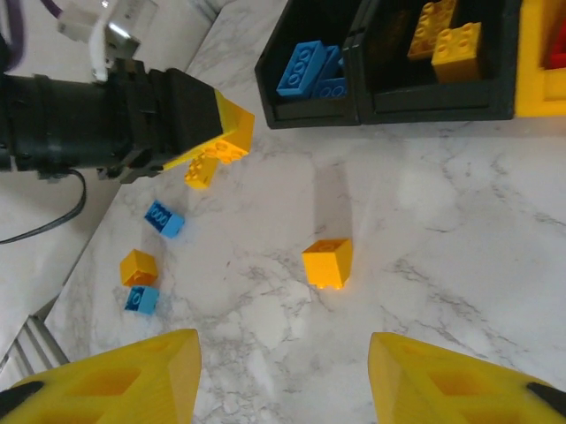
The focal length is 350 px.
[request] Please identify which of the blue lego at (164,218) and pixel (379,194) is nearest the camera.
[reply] Pixel (379,194)
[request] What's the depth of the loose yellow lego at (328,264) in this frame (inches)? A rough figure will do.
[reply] About 11 inches
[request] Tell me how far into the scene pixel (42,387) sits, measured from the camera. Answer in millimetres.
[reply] About 63 millimetres
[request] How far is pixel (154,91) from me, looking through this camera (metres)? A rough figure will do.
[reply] About 0.23 metres
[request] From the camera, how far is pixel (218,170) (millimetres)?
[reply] About 473 millimetres
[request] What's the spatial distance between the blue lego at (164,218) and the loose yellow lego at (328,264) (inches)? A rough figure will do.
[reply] About 10 inches
